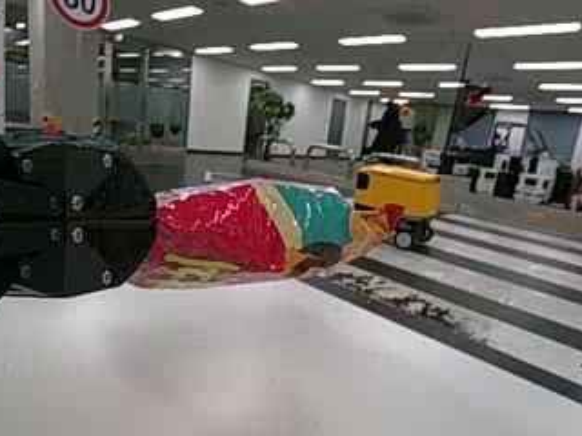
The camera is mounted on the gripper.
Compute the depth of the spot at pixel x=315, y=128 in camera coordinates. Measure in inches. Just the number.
400.2
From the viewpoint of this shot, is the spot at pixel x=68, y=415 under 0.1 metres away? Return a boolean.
false
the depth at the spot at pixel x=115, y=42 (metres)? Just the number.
8.588
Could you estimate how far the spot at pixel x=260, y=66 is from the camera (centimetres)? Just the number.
967.2
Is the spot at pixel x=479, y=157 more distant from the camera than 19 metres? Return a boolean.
false
